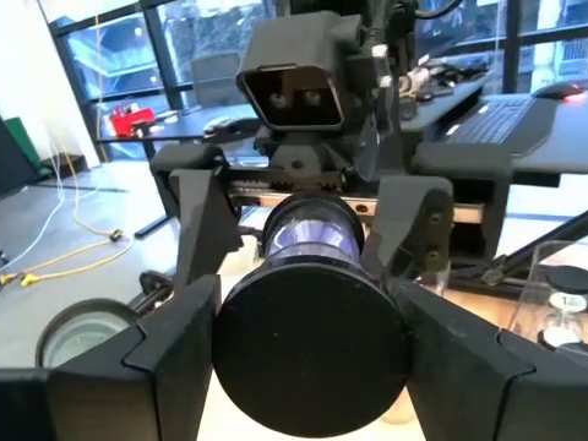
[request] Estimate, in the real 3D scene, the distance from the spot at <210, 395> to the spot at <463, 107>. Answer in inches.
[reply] 40.0 in or so.
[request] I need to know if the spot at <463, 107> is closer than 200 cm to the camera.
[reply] yes
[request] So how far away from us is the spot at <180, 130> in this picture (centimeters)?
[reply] It's about 246.1 cm away.
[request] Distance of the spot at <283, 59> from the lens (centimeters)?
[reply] Around 17.9 cm.
